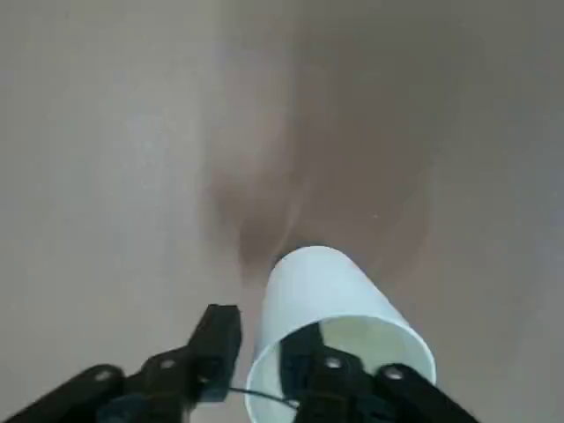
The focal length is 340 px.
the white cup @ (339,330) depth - 0.198m.
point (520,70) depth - 0.180m.
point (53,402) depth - 0.082m.
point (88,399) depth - 0.083m.
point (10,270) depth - 0.199m.
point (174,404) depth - 0.082m.
